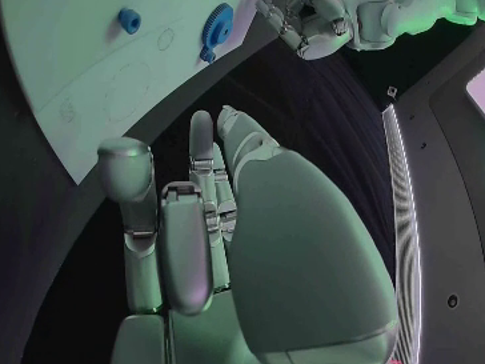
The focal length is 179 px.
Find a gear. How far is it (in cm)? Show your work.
Position in the image: (219, 24)
Endpoints: (202, 59), (229, 5)
Size in the image = √((229 - 202)² + (59 - 5)²) = 60 px
Real size ≈ 7.7 cm
Depth = focal length · real size / size in the image = 179 · 7.7 / 60 = 23.0 cm
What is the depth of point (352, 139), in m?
1.455
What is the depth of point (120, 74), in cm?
12.8
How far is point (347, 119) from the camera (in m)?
1.511
